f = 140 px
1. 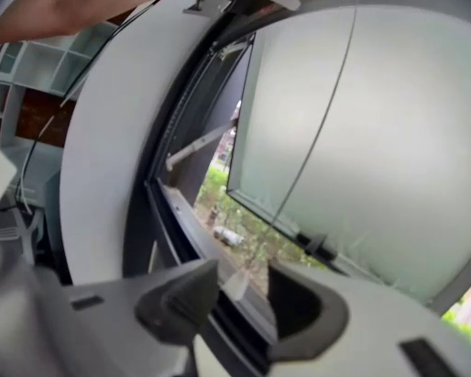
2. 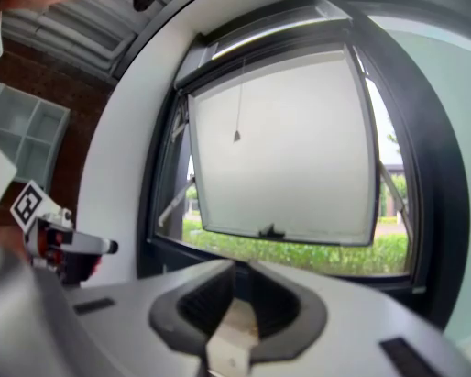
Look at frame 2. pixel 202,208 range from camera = 75.0 centimetres
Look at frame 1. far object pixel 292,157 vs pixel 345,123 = Pixel 292,157
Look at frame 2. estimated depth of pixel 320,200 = 47.1 centimetres
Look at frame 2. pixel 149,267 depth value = 50.3 centimetres
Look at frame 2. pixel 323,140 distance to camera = 44.2 centimetres
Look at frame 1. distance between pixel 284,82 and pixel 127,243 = 79.8 centimetres
